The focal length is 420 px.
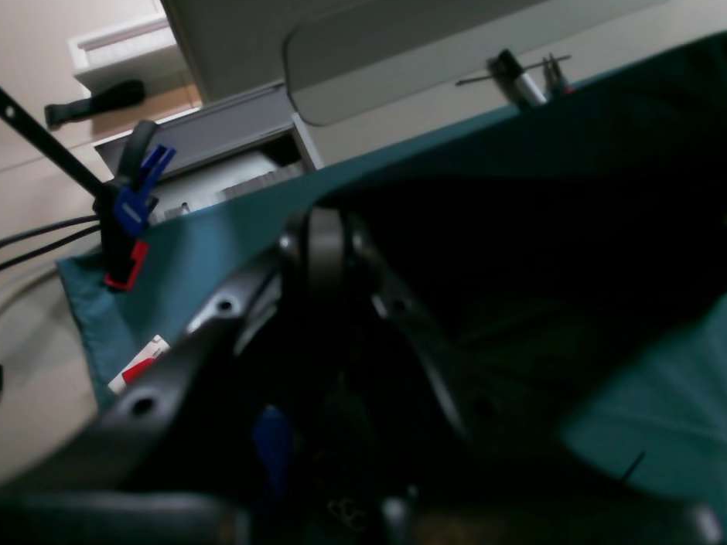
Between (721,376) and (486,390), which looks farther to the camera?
(721,376)

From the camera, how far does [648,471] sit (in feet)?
1.406

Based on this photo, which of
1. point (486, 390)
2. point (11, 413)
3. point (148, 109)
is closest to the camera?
point (486, 390)

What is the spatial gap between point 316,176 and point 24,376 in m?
0.385

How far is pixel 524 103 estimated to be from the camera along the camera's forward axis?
548mm

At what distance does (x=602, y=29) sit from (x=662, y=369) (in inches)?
17.34

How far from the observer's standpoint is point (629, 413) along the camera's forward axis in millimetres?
445

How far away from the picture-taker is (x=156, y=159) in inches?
17.52

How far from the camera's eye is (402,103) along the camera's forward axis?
0.536 meters

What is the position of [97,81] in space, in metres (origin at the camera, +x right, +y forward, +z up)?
(-0.326, 0.484, 0.235)

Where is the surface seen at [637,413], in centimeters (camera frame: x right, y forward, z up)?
(27.2, 44.5, -14.2)

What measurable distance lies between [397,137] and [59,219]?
41.2 cm

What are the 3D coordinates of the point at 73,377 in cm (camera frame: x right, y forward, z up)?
(-30.3, 40.8, -11.0)

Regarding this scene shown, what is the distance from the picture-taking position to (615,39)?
587mm

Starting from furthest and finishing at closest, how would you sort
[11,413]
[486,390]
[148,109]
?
[148,109] → [11,413] → [486,390]

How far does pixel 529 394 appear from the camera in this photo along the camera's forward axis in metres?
0.436

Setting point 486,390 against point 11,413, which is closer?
point 486,390

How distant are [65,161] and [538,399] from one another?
0.476m

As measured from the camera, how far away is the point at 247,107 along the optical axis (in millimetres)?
478

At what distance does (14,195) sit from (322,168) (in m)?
0.370

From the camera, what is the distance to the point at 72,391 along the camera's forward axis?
404 millimetres

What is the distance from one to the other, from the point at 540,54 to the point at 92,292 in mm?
621

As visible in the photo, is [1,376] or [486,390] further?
[1,376]
